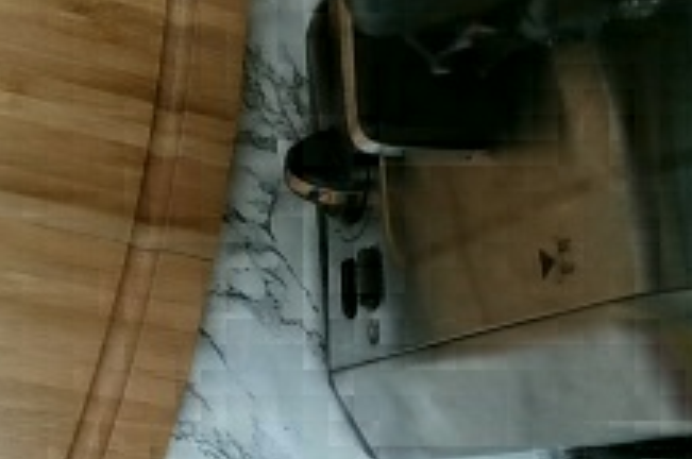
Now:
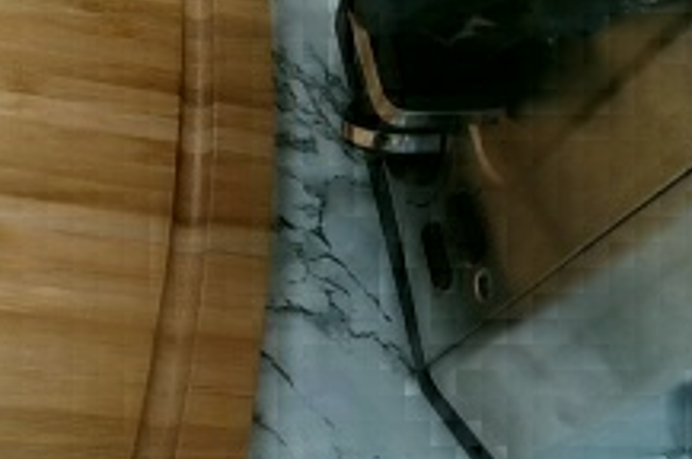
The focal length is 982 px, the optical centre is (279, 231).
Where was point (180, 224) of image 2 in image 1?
[141, 222]
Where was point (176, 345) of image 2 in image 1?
[127, 329]
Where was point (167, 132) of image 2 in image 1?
[139, 137]
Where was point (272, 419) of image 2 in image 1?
[203, 388]
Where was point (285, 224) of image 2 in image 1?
[238, 217]
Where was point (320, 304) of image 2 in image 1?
[259, 292]
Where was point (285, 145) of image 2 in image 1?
[248, 142]
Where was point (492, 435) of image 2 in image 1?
[373, 438]
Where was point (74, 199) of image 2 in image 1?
[52, 195]
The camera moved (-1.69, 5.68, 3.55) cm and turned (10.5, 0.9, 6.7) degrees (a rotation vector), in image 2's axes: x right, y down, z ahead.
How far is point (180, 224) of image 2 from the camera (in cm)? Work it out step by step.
Match in image 1: (141, 222)
Lens distortion: small
With the camera's turn undone = (141, 222) rotated by (-10.5, -0.9, -6.7) degrees = (133, 421)
Disparity in y = 421 - 224 = 197 px
Pixels from centre = 421 - 231 = 190 px
Depth = (focal length × move down - pixels from centre × move ahead) / disparity = (982 × 5.68 - 190 × 3.55) / 197 = (5577.76 - 674.5) / 197 = 4903.26 / 197 = 24.9 cm
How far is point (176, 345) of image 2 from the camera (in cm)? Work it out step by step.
Match in image 1: (127, 329)
Lens distortion: small
With the camera's turn undone = (127, 329) rotated by (-10.5, -0.9, -6.7) degrees = (129, 535)
Disparity in y = 535 - 345 = 190 px
Pixels from centre = 535 - 231 = 304 px
Depth = (focal length × move down - pixels from centre × move ahead) / disparity = (982 × 5.68 - 304 × 3.55) / 190 = (5577.76 - 1079.2) / 190 = 4498.56 / 190 = 23.7 cm
